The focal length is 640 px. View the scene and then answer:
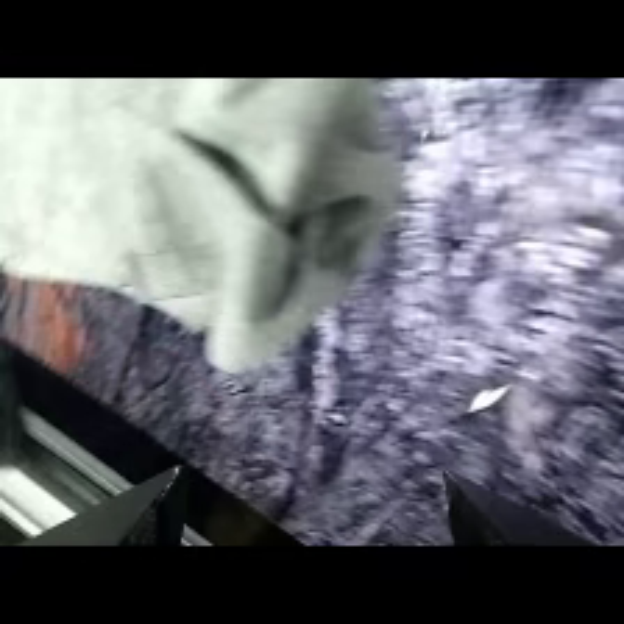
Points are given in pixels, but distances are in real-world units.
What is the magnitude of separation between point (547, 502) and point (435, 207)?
126mm

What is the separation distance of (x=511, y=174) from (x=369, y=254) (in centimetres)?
5.9

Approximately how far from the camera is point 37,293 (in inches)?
13.18

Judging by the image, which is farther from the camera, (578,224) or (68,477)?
(68,477)

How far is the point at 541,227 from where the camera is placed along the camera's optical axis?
0.737 ft

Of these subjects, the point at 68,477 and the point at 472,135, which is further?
the point at 68,477

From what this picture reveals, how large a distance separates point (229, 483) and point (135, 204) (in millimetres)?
144

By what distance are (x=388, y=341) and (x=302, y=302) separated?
0.04 meters

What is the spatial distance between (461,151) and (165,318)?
15.2 cm

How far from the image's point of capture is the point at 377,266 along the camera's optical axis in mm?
253

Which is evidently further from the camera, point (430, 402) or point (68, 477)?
point (68, 477)

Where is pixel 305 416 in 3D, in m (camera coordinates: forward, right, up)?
(0.291, 0.016, -0.032)

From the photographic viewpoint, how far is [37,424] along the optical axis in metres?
0.37

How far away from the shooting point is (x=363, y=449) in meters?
0.28

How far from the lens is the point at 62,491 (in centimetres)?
37.0

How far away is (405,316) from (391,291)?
0.01 metres

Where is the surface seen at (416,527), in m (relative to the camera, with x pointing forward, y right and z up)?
(0.287, 0.065, -0.081)

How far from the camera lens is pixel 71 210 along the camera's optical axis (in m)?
0.31

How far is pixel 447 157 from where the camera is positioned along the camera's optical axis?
231 mm

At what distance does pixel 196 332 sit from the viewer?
11.83 inches

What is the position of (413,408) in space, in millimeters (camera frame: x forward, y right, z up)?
(263, 59, -25)
